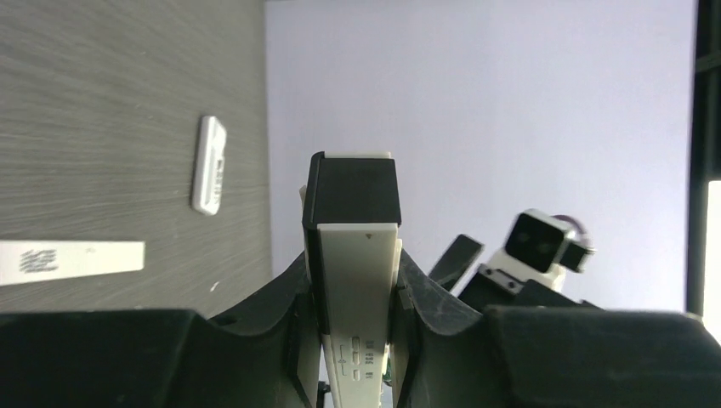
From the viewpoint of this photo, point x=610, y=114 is 796 millimeters away.
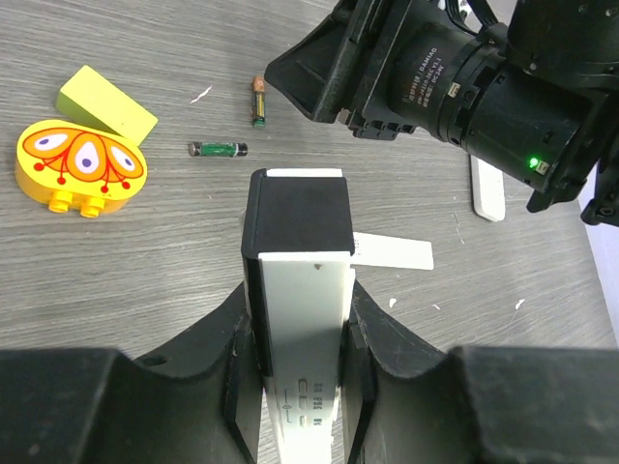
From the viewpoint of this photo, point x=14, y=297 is 218 millimeters away.
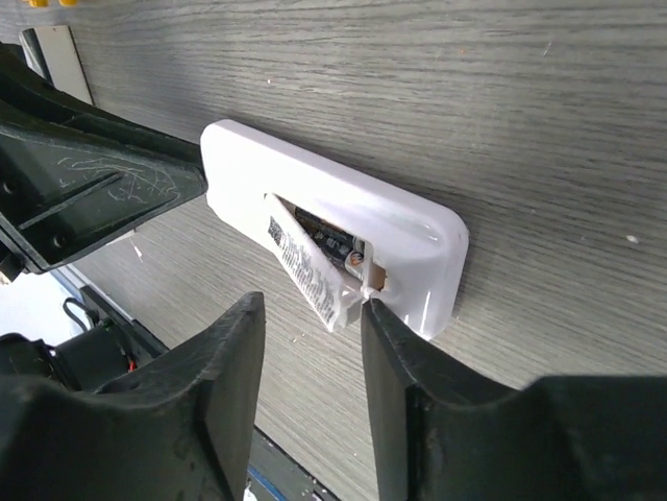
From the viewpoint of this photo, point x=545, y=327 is 140 millimeters away.
